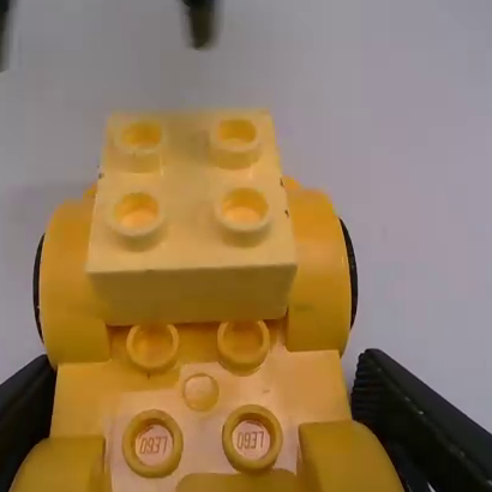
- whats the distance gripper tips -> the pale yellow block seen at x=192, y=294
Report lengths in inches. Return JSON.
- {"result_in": 1.1}
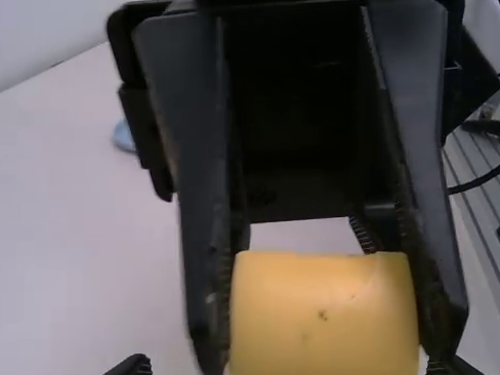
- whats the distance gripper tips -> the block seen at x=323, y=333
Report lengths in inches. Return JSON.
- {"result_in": 1.4}
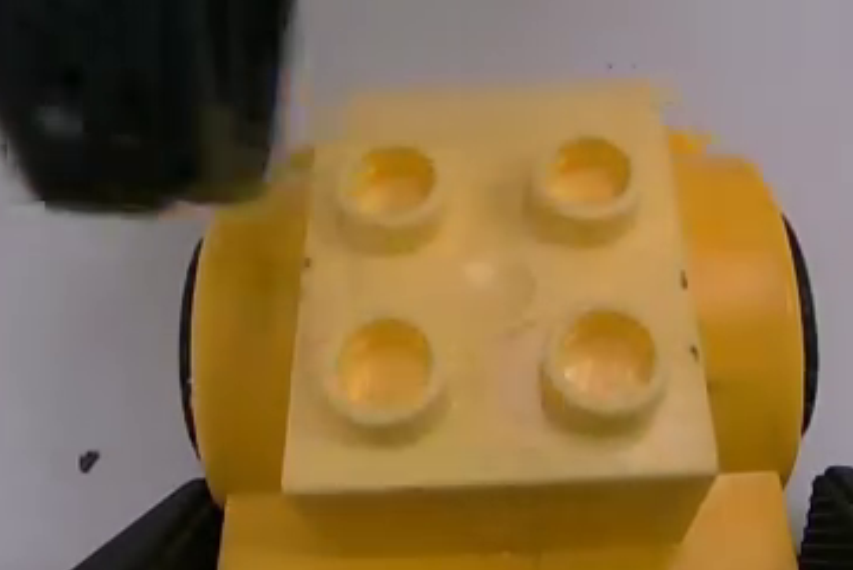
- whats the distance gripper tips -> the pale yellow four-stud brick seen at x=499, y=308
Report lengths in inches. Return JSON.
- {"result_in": 1.3}
